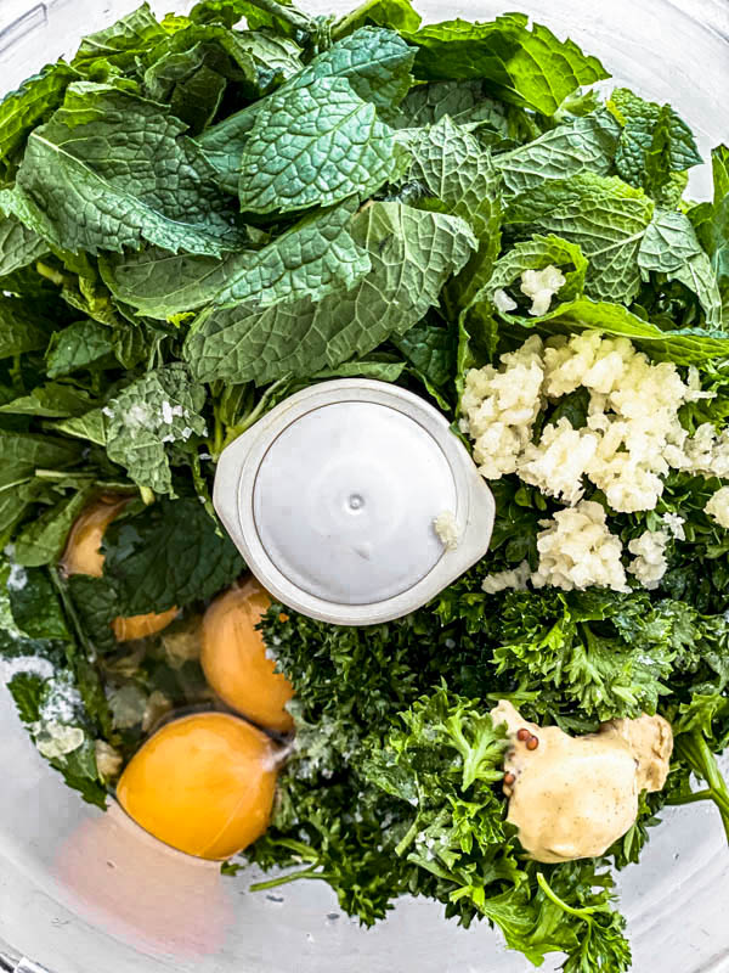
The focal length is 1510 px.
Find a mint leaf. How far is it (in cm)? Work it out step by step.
Location: (339, 315)
Edges: (198, 378), (470, 232)
Span in the image = √((470 − 198)² + (378 − 232)²) = 309 px
Physical span ≈ 6.7 cm
Depth = focal length × physical span ÷ span in the image = 1510 × 6.7 ÷ 309 = 32.7 cm
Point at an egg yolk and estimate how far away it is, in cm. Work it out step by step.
Location: (202, 785)
Edges: (118, 799), (276, 771)
Span in the image = √((276 − 118)² + (799 − 771)²) = 160 px
Physical span ≈ 4.1 cm
Depth = focal length × physical span ÷ span in the image = 1510 × 4.1 ÷ 160 = 38.7 cm
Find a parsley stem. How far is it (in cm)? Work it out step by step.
Location: (287, 878)
Edges: (249, 888), (323, 872)
Span in the image = √((323 − 249)² + (888 − 872)²) = 76 px
Physical span ≈ 2.0 cm
Depth = focal length × physical span ÷ span in the image = 1510 × 2.0 ÷ 76 = 39.7 cm
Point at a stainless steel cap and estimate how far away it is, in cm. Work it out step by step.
Location: (352, 502)
Edges: (216, 478), (491, 524)
Span in the image = √((491 − 216)² + (524 − 478)²) = 279 px
Physical span ≈ 6.2 cm
Depth = focal length × physical span ÷ span in the image = 1510 × 6.2 ÷ 279 = 33.6 cm
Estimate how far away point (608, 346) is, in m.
0.33
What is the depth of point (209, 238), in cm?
33.2
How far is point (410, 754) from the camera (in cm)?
33.9
